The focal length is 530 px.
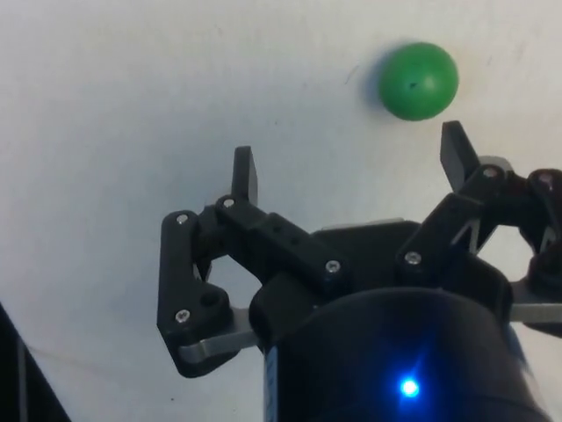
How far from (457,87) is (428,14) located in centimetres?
5.1

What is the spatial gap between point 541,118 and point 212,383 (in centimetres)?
37.9

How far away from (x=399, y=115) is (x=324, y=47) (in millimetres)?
61

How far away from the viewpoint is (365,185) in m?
0.380

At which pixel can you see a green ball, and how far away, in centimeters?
(419, 81), 29.2 centimeters

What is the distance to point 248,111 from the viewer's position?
347mm

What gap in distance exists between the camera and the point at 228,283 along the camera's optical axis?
1.463ft

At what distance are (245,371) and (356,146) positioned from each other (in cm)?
26.8

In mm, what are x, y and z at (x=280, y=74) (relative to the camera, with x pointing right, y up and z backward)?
(-1, 90, -331)

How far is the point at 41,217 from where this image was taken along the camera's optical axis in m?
0.409

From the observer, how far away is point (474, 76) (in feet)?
1.073

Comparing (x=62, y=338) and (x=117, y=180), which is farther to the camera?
(x=62, y=338)

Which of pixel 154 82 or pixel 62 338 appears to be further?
pixel 62 338

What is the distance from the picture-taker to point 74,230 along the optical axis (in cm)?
41.6

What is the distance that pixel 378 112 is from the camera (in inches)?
13.54

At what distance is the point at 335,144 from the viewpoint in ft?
1.181

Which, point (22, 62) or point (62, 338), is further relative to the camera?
point (62, 338)

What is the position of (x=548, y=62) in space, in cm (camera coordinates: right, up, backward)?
(15.8, 9.4, -32.0)
